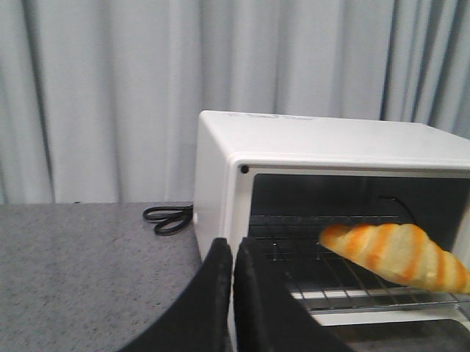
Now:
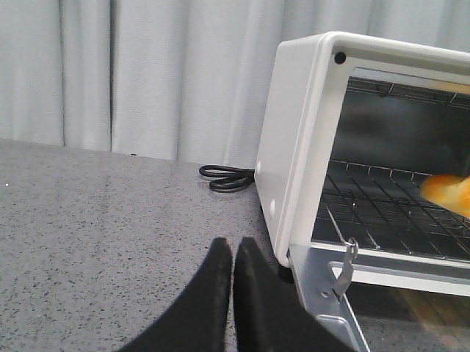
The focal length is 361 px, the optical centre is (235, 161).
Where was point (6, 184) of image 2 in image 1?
out of view
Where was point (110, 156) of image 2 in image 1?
[55, 209]
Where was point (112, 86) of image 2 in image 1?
[47, 143]
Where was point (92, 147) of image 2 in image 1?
[34, 199]
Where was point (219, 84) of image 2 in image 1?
[151, 129]
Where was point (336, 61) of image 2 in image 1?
[242, 172]
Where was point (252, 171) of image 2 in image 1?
[191, 209]
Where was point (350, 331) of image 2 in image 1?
out of view
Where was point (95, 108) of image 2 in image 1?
[33, 166]
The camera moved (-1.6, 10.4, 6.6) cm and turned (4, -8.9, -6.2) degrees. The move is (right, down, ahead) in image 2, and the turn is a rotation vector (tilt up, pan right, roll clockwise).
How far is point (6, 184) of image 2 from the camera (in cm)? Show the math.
Same point in image 1: out of view, so can't triangulate
Estimated depth ≈ 43.1 cm
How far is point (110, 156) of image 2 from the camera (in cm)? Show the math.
Same point in image 1: (55, 209)
Lens distortion: small
Without the rotation = (55, 209) rotated by (-4, 8.9, 6.2) degrees = (114, 215)
Shift in y = 215 - 156 = 59 px
Pixels from centre = 215 - 161 = 54 px
Depth = (focal length * move down - pixels from centre * move ahead) / shift = (361 * 10.4 - 54 * 6.6) / 59 = (3754.4 - 356.4) / 59 = 3398 / 59 = 57.6 cm
